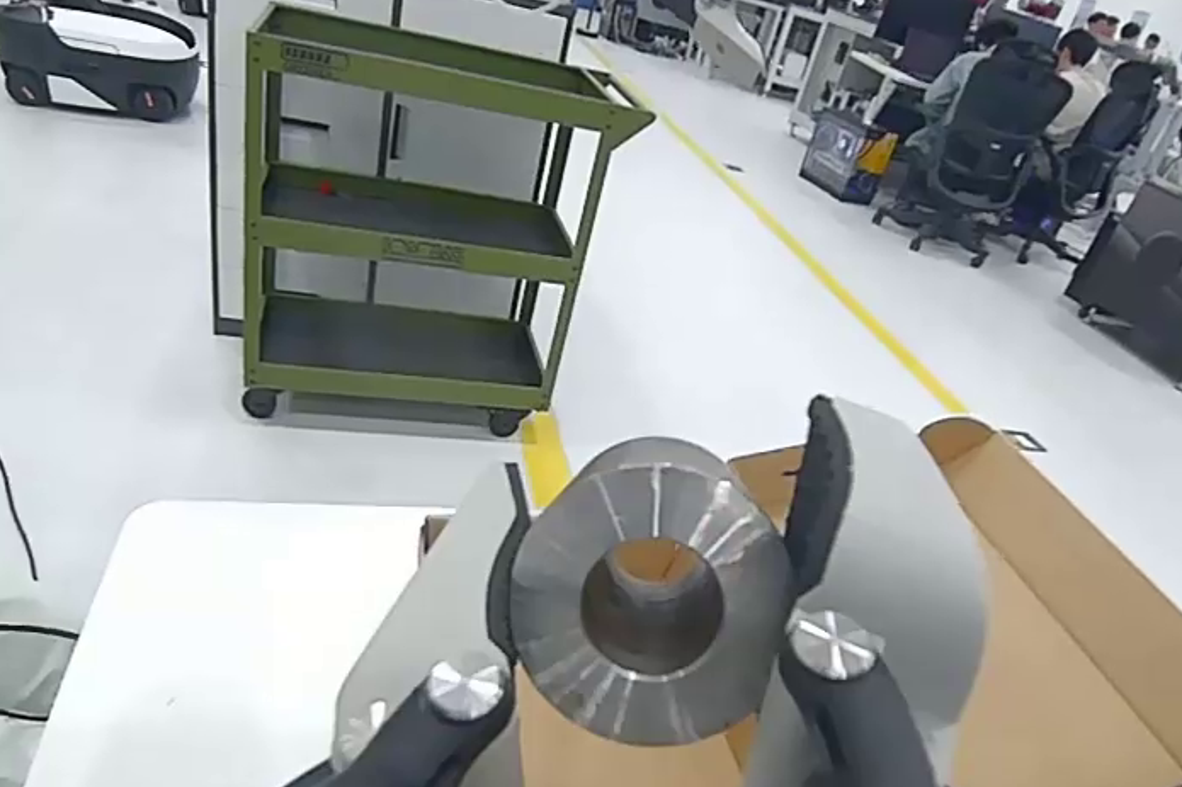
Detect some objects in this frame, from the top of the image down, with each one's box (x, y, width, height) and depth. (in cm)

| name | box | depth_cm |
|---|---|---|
| green utility cart | [242, 5, 413, 430] | 181.2 |
| computer monitor | [896, 29, 65, 51] | 362.9 |
| black office chair | [872, 44, 199, 223] | 345.4 |
| black office chair | [1003, 63, 155, 202] | 372.4 |

